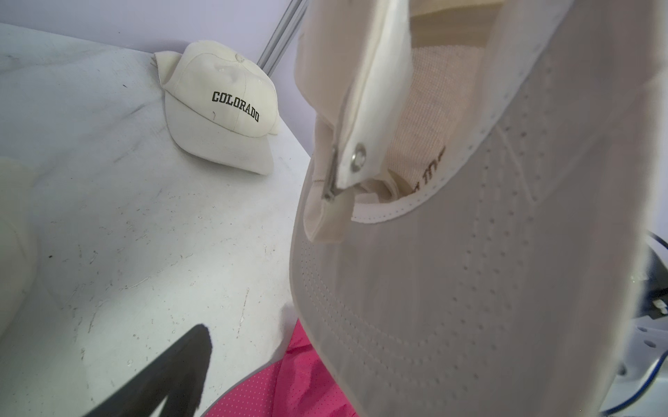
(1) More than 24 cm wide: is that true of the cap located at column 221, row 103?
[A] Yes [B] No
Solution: B
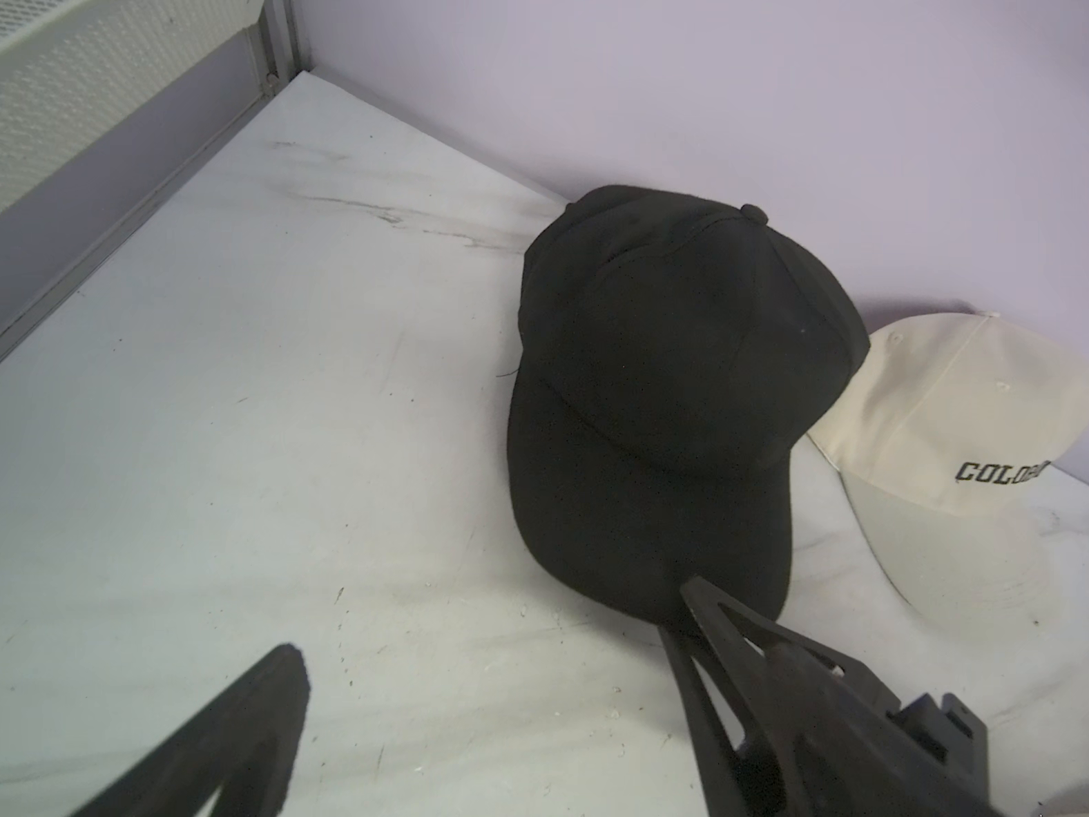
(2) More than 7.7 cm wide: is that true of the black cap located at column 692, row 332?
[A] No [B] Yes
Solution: B
